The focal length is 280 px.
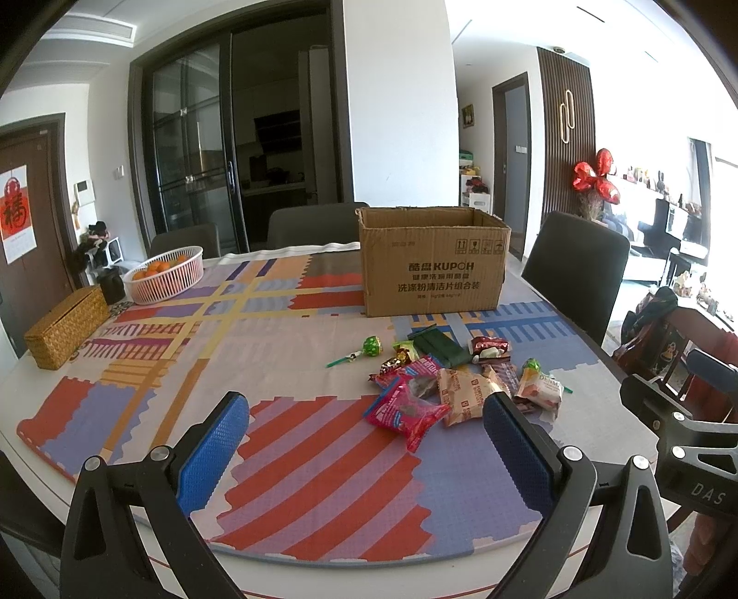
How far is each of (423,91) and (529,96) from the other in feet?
5.603

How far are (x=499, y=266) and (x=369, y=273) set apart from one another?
0.210 meters

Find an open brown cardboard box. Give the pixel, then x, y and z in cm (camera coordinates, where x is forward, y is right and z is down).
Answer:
[434, 267], at (41.3, 10.3, -6.9)

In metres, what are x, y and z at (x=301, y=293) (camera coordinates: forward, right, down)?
(0.563, -0.130, -0.041)

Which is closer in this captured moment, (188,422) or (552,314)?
(188,422)

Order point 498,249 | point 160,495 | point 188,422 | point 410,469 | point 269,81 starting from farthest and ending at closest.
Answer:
point 269,81 > point 498,249 > point 188,422 > point 410,469 > point 160,495

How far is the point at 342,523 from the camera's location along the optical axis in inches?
7.23

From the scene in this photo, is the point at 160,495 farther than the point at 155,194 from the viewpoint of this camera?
No

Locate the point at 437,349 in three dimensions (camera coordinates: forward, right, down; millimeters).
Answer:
(365, 94, 48)

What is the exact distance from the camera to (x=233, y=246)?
1.752 meters

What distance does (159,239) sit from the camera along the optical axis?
2.910 ft

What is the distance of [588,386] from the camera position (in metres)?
0.281

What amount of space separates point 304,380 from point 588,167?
114.69 inches

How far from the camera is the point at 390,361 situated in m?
0.334

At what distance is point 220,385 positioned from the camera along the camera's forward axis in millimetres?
332

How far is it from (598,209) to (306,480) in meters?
3.094

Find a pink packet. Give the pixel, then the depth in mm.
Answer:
(406,412), 253 mm

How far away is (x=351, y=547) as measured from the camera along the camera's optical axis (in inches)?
6.49

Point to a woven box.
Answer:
(66, 325)

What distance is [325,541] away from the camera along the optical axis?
0.554 feet
